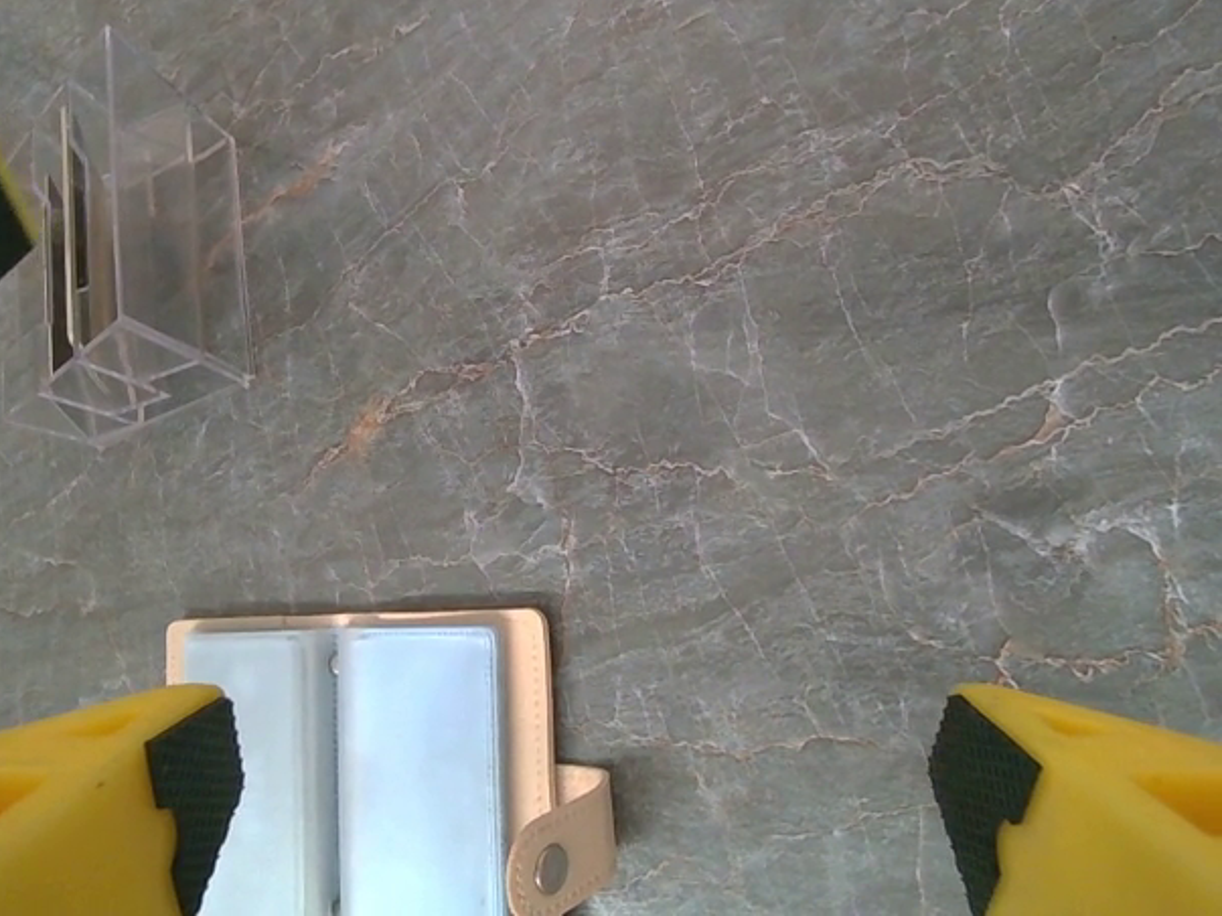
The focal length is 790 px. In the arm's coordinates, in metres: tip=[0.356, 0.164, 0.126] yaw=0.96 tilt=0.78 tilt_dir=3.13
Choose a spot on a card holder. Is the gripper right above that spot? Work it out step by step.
Card holder: pixel (562, 850)
Where the gripper would land: (809, 638)
Error right in the image ≈ -0.051 m
Error up in the image ≈ -0.047 m
Image right, in the arm's axes = (cos(yaw), sin(yaw)) = (cos(0.96), sin(0.96)) = (0.574, 0.819)
Image up, in the arm's axes = (-sin(yaw), cos(yaw)) = (-0.819, 0.574)
Move = error right × image right + error up × image up = -0.051 × (0.574, 0.819) + (-0.047) × (-0.819, 0.574) = (0.009, -0.069) m
Target = tip + move = (0.356, 0.164) + (0.009, -0.069) = (0.365, 0.095) m
Length of the move = √(0.009² + (-0.069)²) = 0.070 m
Lined up (within 0.02 m)? 0.070 ≥ 0.02, so no
